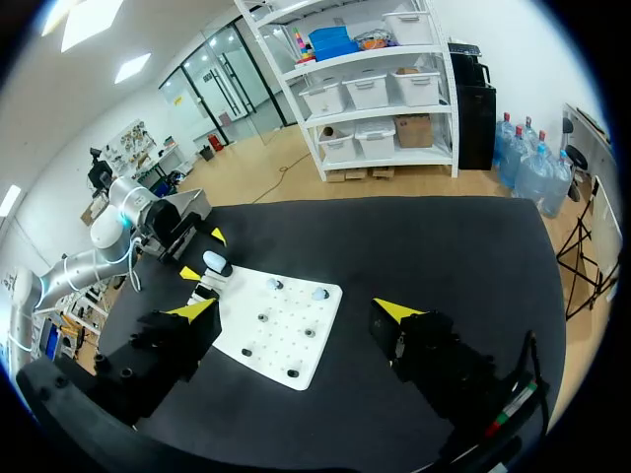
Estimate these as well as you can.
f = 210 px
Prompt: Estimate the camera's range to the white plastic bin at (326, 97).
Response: 123.7 cm

